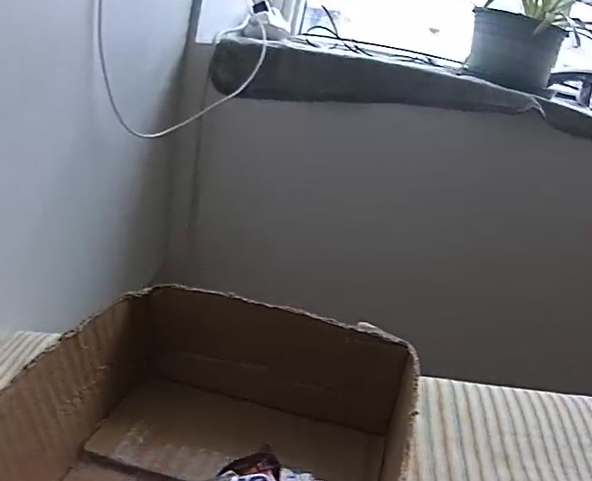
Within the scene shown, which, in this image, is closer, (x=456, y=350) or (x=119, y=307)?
(x=119, y=307)

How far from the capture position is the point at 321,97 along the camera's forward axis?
0.729 metres

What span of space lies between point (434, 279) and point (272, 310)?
0.526 meters

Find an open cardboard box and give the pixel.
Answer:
(381, 466)

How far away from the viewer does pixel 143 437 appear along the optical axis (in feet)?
0.914

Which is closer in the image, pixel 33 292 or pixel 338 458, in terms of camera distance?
pixel 338 458

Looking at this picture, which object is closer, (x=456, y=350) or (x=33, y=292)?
(x=33, y=292)

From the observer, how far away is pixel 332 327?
0.972ft

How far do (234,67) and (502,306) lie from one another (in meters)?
0.517

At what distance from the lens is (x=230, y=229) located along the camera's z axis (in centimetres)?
80.1

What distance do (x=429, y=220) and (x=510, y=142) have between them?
156mm

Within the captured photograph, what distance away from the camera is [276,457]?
0.828ft

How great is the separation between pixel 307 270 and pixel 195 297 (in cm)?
49.5

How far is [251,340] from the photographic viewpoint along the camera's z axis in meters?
0.313

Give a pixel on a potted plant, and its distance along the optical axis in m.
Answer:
(517, 36), 0.734 m

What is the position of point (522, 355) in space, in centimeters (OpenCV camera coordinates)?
(35.6, 17.5, 81.0)

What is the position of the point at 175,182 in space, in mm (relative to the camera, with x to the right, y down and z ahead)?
(-172, -88, 786)

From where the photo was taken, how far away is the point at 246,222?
0.796 metres

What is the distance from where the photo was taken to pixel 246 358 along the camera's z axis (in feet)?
1.042
